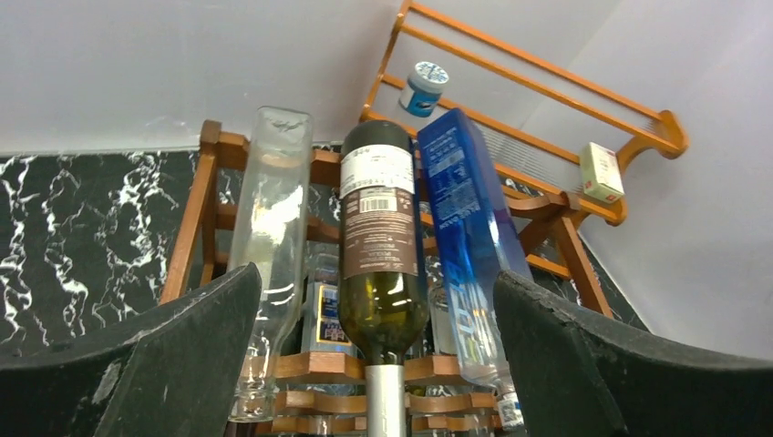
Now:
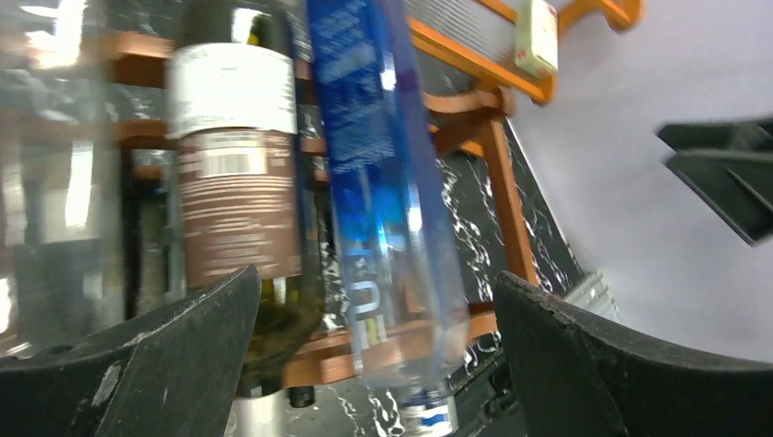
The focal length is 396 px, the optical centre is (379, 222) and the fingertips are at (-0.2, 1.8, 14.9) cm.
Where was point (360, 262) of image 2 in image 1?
[460, 294]
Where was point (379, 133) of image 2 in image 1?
[469, 197]
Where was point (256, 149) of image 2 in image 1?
[392, 197]
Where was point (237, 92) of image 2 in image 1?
[381, 168]
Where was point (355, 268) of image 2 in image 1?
[457, 297]
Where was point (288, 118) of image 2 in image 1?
[410, 184]
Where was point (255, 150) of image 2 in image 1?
[391, 198]
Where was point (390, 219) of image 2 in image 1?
[479, 265]
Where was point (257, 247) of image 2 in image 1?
[391, 251]
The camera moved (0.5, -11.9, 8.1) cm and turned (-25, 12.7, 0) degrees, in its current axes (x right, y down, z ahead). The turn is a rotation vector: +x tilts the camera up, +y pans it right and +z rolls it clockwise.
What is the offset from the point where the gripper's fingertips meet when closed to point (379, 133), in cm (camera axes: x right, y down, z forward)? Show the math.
Same point in image 1: (469, 197)
Lens distortion: small
Corrected for the turn = (469, 197) rotated by (25, -12.7, 0) degrees = (384, 9)
Shift in y = 9 − 133 = -124 px
Pixels from centre = 9 − 222 = -213 px
Depth = (focal length × move down − pixels from centre × move ahead) / shift = (396 × (-11.9) − (-213) × 8.1) / (-124) = (-4712.4 − (-1725.3)) / (-124) = -2987.1 / (-124) = 24.1 cm
Right of the camera = (x − centre x) × depth / focal length = (379 − 379) × 24.1 / 396 = 0.0 cm
Down from the camera = (y − centre y) × depth / focal length = (133 − 222) × 24.1 / 396 = -5.4 cm
From the fingertips = (right, down, depth) − fingertips = (0.0, -5.4, 24.1) − (-0.2, 1.8, 14.9) = (0.2, -7.2, 9.2) cm
Would the fingertips close on that exact spot? no
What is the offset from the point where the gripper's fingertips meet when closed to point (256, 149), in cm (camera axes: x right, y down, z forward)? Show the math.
Same point in image 1: (392, 197)
Lens distortion: small
Corrected for the turn = (392, 197) rotated by (25, -12.7, 0) degrees = (297, 3)
Shift in y = 3 − 149 = -146 px
Pixels from centre = 3 − 222 = -219 px
Depth = (focal length × move down − pixels from centre × move ahead) / shift = (396 × (-11.9) − (-219) × 8.1) / (-146) = (-4712.4 − (-1773.9)) / (-146) = -2938.5 / (-146) = 20.1 cm
Right of the camera = (x − centre x) × depth / focal length = (256 − 379) × 20.1 / 396 = -6.2 cm
Down from the camera = (y − centre y) × depth / focal length = (149 − 222) × 20.1 / 396 = -3.7 cm
From the fingertips = (right, down, depth) − fingertips = (-6.2, -3.7, 20.1) − (-0.2, 1.8, 14.9) = (-6.0, -5.5, 5.2) cm
Would the fingertips close on that exact spot? no
